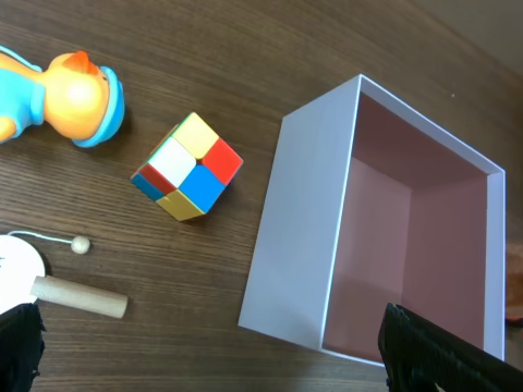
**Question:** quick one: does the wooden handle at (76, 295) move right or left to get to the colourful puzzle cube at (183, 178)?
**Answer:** right

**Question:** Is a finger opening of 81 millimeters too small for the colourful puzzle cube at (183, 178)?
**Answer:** no

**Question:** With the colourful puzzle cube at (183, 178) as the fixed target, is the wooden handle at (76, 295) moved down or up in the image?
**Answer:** up

